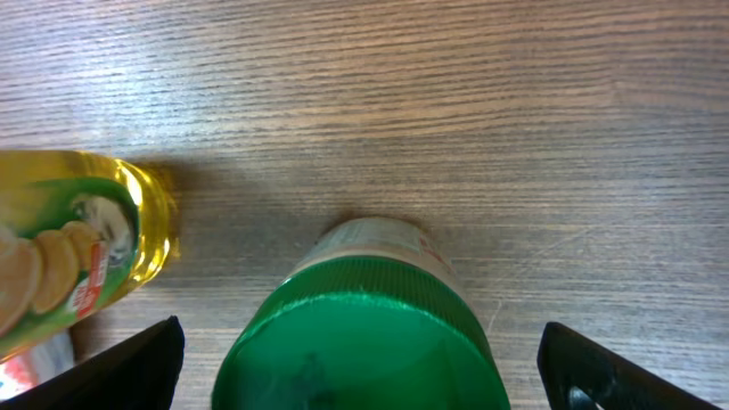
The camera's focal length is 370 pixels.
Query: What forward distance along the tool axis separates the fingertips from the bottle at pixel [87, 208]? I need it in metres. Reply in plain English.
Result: The axial distance from the jaws to the bottle at pixel [87, 208] is 0.039 metres.
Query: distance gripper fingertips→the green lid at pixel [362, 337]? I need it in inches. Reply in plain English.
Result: From the fingertips, the distance to the green lid at pixel [362, 337] comes to 0.9 inches.
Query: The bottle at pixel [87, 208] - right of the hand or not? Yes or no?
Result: no
